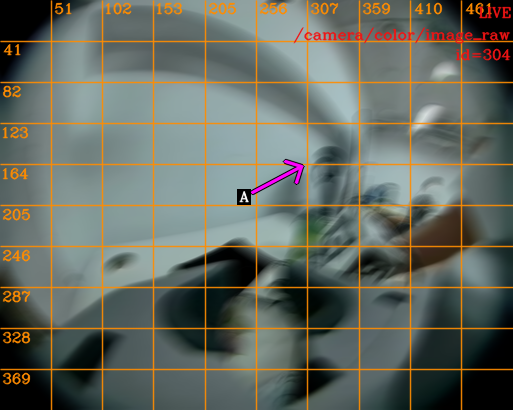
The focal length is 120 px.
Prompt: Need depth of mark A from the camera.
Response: The camera depth at mark A is 815 mm.

